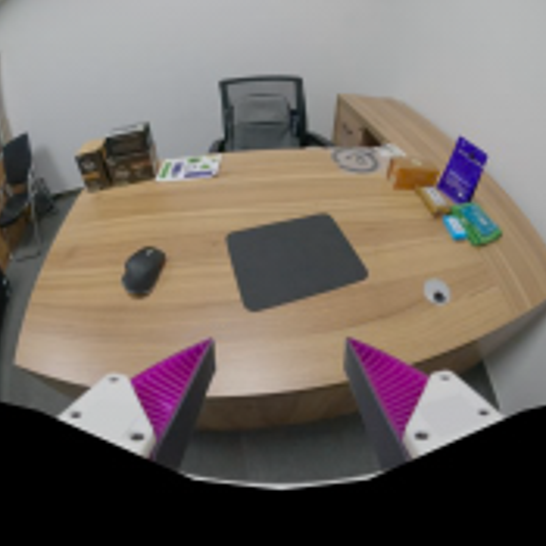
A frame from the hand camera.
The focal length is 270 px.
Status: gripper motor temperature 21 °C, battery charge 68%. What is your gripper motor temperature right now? My gripper motor temperature is 21 °C.
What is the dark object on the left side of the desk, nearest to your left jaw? It is a black computer mouse.
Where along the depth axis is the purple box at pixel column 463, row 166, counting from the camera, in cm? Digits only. 64.0
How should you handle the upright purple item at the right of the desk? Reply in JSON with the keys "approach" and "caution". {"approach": "grip it gently by its side edges and lift straight up", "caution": "avoid knocking the small packets around its base"}
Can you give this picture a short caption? A gripper with two jaws faces a wooden office desk holding various small items.
